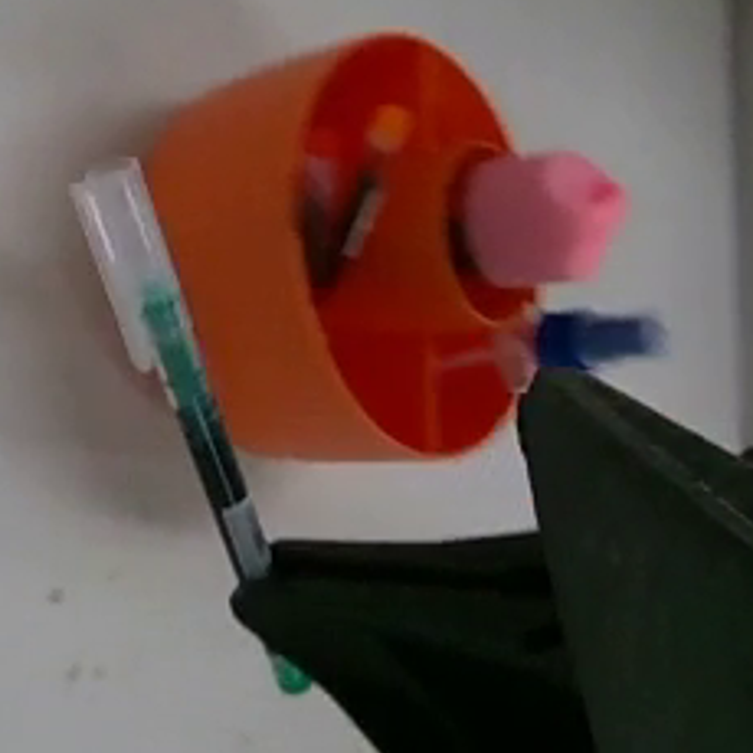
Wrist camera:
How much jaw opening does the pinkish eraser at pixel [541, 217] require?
1.9 inches
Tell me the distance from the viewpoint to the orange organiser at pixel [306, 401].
16.1 inches
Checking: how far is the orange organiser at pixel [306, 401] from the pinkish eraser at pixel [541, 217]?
3.7 inches
